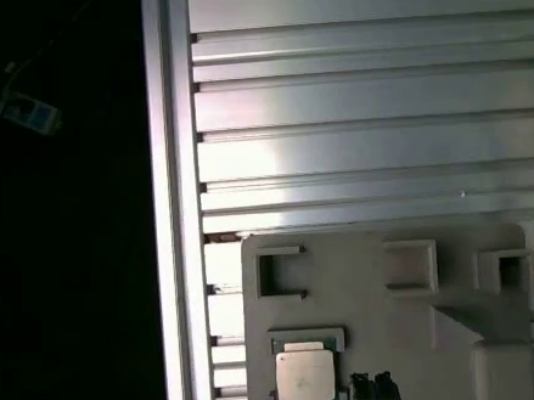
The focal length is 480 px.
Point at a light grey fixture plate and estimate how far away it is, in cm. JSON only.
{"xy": [428, 309], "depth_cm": 36.5}
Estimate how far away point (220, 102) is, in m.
0.377
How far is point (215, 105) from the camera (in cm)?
37.7
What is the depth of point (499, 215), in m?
0.374
